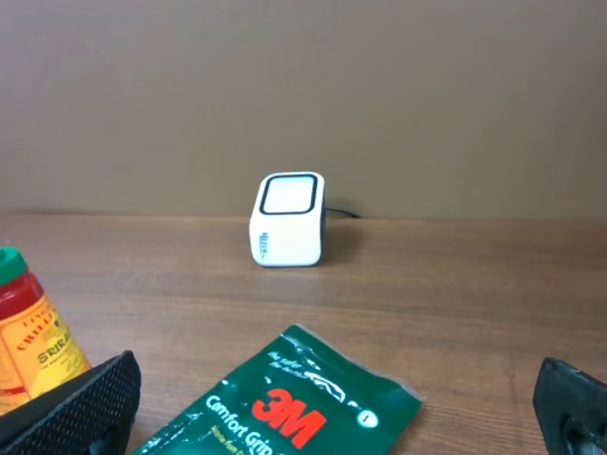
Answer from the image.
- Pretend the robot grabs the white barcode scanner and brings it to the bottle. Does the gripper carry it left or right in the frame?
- Left.
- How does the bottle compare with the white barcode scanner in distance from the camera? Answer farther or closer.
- Closer.
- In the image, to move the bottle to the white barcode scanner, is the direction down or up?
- Up.
